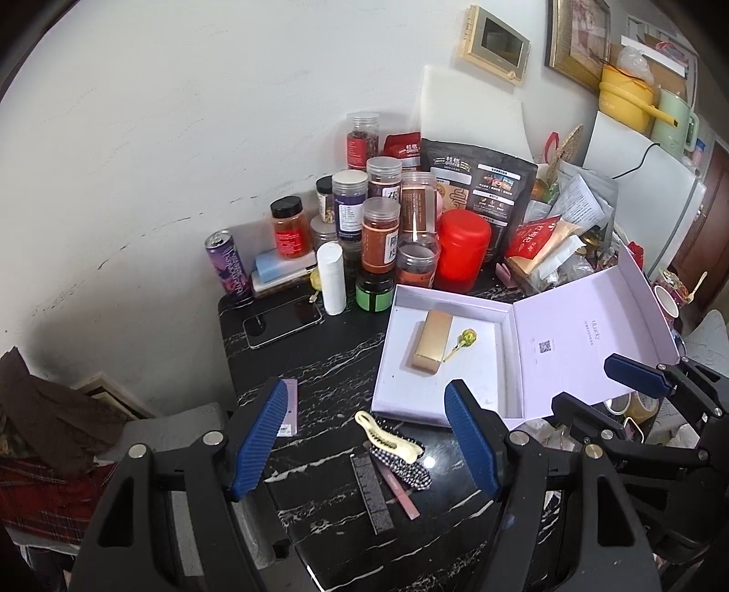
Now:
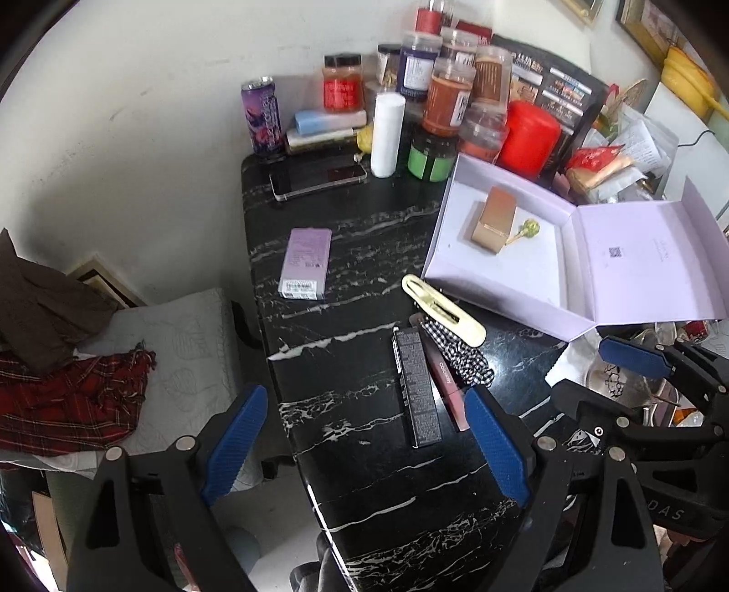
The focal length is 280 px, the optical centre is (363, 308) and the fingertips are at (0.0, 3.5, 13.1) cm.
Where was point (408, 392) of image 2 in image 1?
[365, 498]
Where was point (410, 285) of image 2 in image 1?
[361, 419]
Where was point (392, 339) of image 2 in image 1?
[351, 462]
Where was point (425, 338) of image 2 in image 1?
[375, 459]
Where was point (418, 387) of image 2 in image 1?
[372, 494]
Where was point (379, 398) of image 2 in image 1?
[346, 503]
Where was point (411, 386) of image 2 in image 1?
[366, 495]
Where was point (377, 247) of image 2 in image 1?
[335, 388]
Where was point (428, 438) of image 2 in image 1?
[384, 527]
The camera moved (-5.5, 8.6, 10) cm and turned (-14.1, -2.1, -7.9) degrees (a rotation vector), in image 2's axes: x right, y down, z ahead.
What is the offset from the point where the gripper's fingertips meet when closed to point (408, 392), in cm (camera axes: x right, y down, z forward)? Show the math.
Same point in image 1: (365, 498)
Lens distortion: too large to triangulate
Depth by eye ≈ 24.7 cm
Right of the camera ≈ 4.2 cm
Down from the camera ≈ 7.7 cm
From the fingertips = (right, down, depth) - fingertips = (4.2, 7.7, 24.7) - (0.0, 3.5, 13.1) = (4.2, 4.2, 11.6) cm
Would the fingertips close on that exact spot? no
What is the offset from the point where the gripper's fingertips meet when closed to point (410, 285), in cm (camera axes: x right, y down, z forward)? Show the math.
Same point in image 1: (361, 419)
Lens distortion: too large to triangulate
Depth by eye ≈ 30.1 cm
Right of the camera = (x - centre x) * depth / focal length = (410 - 363) * 30.1 / 280 = 5.1 cm
Down from the camera = (y - centre y) * depth / focal length = (285 - 308) * 30.1 / 280 = -2.5 cm
From the fingertips = (right, down, depth) - fingertips = (5.1, -2.5, 30.1) - (0.0, 3.5, 13.1) = (5.1, -6.0, 17.0) cm
Would the fingertips close on that exact spot? no
